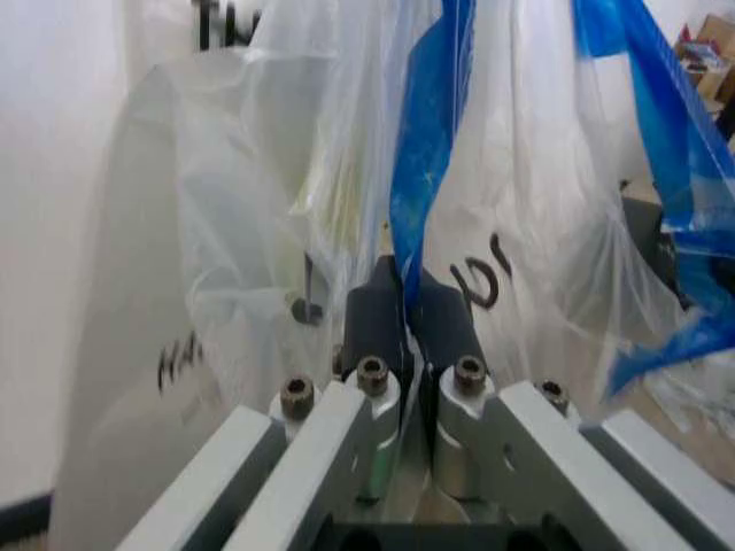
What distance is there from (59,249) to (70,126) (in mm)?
86

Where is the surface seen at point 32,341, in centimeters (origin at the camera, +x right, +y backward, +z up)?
(-30.8, -34.5, -4.4)

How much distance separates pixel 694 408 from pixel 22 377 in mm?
1172

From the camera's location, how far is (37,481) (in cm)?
42.2

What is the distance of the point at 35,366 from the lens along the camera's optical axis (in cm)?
35.7

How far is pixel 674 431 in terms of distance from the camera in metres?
0.795

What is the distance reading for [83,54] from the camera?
264 mm

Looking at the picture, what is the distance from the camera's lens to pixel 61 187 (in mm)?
297

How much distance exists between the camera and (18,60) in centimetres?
25.2

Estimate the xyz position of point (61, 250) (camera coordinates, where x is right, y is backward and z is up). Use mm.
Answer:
(-260, -319, 18)

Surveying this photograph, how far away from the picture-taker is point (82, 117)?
0.281 meters

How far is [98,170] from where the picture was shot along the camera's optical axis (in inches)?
11.97

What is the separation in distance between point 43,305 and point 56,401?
97mm

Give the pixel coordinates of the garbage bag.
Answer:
(229, 230)
